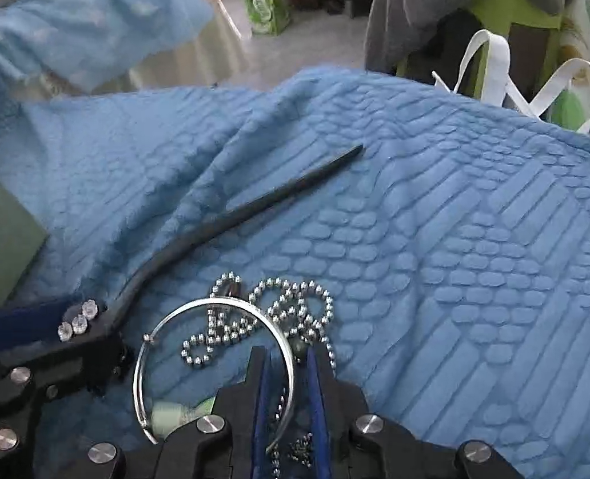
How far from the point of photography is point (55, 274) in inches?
6.32

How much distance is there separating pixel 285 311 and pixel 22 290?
0.510ft

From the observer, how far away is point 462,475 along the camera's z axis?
0.056 metres

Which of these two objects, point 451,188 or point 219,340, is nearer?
point 219,340

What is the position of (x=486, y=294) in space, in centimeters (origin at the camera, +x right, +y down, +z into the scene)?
(8.3, 2.2, 13.5)

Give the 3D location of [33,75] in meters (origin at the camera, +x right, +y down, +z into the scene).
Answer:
(-0.354, -0.236, 0.344)

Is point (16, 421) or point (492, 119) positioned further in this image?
point (492, 119)

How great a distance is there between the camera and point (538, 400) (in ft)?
0.347

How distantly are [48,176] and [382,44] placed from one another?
68.0 cm

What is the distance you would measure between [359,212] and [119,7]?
562mm

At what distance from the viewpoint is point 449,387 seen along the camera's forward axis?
115 millimetres

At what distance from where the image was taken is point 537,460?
9.2cm

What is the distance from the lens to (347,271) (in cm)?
14.5

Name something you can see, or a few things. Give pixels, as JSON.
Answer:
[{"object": "ball chain", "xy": [287, 302]}, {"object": "silver bangle", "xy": [173, 336]}]

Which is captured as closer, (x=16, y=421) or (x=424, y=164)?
(x=16, y=421)

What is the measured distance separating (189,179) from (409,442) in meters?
0.153

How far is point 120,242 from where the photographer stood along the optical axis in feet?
0.488

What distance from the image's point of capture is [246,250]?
0.504ft
